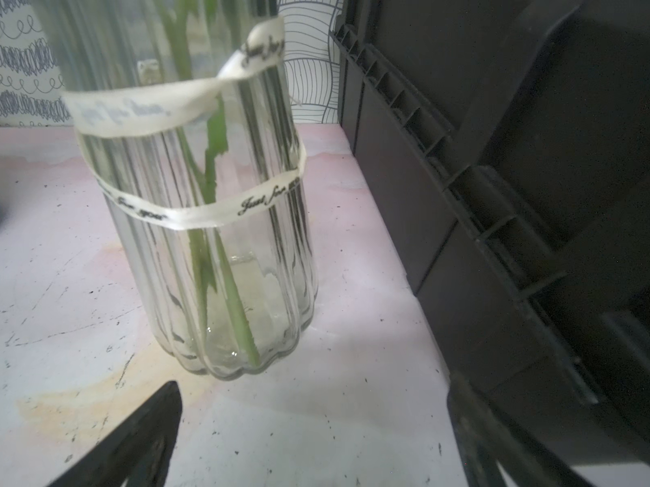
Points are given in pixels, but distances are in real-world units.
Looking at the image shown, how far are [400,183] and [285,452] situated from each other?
182 mm

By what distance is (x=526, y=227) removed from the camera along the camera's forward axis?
0.338 feet

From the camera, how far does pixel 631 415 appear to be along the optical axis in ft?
0.254

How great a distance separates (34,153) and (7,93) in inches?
4.78

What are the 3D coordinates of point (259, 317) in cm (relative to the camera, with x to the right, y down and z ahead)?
(-3.1, 3.2, 12.9)

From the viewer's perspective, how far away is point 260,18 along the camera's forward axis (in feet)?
0.222

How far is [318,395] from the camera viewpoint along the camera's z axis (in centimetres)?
16.6

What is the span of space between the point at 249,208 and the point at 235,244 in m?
0.015

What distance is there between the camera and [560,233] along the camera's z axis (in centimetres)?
9.8

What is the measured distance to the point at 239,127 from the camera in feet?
0.244

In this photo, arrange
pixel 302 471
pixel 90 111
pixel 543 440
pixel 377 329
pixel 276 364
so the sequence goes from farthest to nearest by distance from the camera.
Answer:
pixel 377 329 > pixel 276 364 > pixel 302 471 > pixel 543 440 > pixel 90 111

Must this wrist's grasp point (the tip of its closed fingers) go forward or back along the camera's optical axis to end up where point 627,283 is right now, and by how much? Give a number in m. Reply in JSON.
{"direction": "back", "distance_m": 0.019}

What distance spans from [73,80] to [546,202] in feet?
0.499

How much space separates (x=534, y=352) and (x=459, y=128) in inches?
4.04

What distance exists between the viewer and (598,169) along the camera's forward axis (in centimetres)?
8.8

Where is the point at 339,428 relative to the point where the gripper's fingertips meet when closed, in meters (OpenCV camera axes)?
(0.012, 0.048, 0.060)

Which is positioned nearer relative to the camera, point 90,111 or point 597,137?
point 90,111

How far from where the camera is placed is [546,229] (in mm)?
101

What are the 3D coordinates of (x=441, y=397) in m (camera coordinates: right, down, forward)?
(0.071, 0.088, 0.173)

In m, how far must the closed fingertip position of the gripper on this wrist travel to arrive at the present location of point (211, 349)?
0.062

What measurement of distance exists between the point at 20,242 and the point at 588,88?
36.0 centimetres

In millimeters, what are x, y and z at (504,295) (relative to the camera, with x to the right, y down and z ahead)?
(76, 20, 121)

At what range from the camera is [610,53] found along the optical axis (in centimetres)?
8.4

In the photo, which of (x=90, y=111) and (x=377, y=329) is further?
(x=377, y=329)

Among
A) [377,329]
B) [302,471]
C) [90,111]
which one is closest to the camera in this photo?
[90,111]

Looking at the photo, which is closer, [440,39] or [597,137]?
[597,137]

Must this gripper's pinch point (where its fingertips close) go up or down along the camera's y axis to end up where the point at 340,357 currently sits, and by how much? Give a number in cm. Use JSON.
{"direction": "down", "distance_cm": 2.1}
